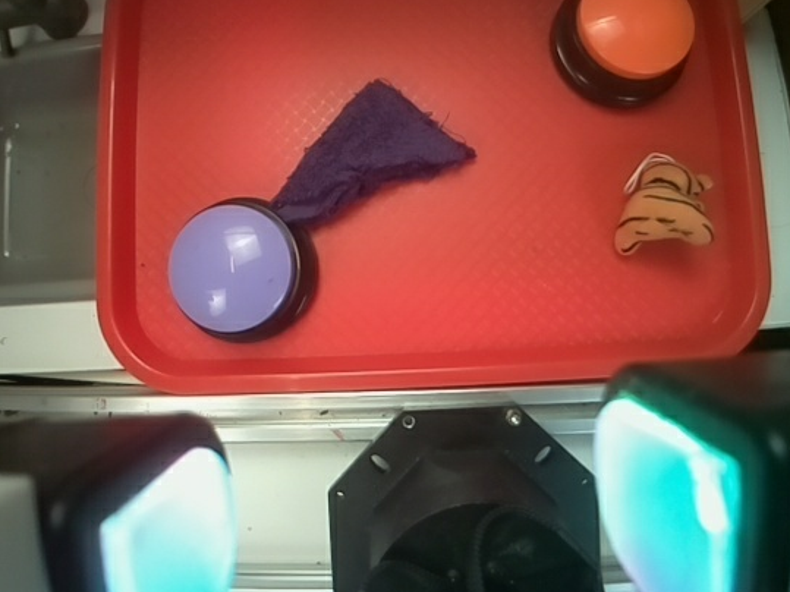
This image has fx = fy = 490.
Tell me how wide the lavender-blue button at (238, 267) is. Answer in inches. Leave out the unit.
2.9
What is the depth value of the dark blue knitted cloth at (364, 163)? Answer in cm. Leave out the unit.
28.1
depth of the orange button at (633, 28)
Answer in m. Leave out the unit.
0.272
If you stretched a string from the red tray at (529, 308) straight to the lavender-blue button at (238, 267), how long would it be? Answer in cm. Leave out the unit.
17.3
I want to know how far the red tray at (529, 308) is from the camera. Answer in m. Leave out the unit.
0.298
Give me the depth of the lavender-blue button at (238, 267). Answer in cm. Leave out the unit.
26.8
